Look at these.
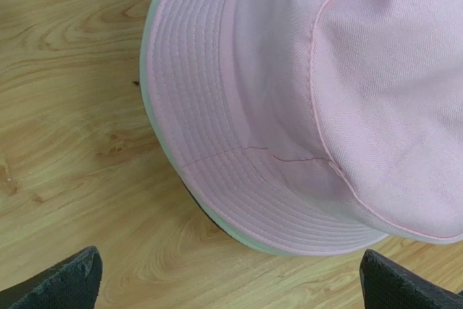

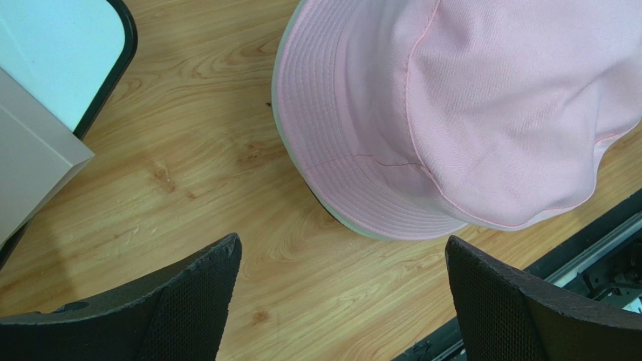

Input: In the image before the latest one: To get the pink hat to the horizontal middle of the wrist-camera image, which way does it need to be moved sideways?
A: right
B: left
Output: B
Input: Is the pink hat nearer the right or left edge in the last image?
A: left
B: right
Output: B
